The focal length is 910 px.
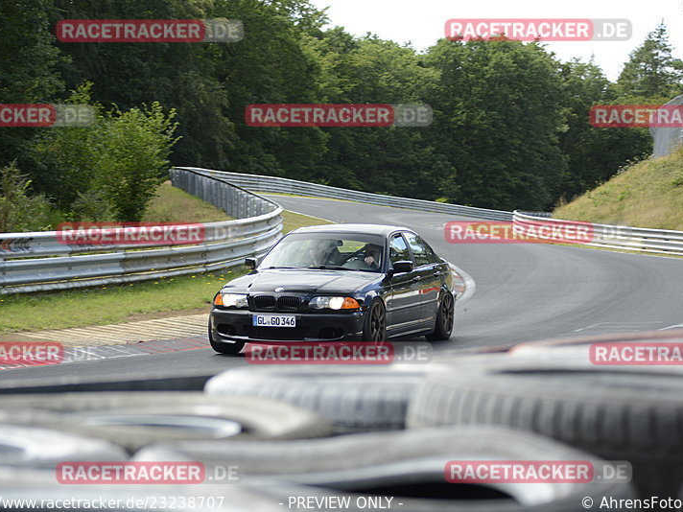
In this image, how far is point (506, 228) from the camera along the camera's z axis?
155 feet

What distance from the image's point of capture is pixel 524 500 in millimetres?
2235

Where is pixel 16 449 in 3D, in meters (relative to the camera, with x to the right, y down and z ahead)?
(-0.92, 0.55, 2.59)

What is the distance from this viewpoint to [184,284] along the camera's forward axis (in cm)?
1795

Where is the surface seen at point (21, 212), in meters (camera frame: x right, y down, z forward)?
(-6.89, -0.94, 19.66)

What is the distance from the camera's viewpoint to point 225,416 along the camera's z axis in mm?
2990

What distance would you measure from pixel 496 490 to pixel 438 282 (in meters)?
10.5

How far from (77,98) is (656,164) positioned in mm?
32684

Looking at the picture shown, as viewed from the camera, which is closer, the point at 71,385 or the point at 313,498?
the point at 313,498

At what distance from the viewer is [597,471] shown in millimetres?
2397

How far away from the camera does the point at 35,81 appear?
112 ft

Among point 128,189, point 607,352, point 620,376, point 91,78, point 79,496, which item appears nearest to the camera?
point 79,496

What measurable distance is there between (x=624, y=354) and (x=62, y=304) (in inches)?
470

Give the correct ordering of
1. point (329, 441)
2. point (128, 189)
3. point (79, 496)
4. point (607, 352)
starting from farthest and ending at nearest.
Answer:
point (128, 189) → point (607, 352) → point (329, 441) → point (79, 496)

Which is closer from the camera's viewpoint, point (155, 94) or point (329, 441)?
point (329, 441)

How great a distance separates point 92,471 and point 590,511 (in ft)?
4.10

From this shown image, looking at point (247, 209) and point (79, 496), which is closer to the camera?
point (79, 496)

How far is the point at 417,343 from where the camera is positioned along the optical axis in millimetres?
12485

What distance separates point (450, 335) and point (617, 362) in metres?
9.47

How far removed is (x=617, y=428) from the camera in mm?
2649

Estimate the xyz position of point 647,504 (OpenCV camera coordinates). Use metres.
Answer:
(0.86, 0.70, 2.56)

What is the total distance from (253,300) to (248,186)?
46.8 metres

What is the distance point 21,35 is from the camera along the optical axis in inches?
1332
